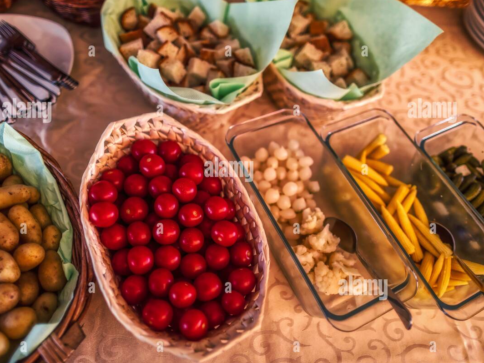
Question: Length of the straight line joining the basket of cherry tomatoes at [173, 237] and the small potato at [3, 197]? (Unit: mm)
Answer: 183

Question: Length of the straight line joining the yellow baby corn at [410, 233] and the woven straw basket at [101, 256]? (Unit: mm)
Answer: 376

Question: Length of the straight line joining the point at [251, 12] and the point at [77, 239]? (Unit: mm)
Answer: 409

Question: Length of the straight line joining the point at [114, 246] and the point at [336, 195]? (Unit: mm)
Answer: 296

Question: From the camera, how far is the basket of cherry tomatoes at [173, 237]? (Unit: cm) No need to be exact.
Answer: 57

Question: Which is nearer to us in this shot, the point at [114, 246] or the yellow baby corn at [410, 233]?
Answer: point at [114, 246]

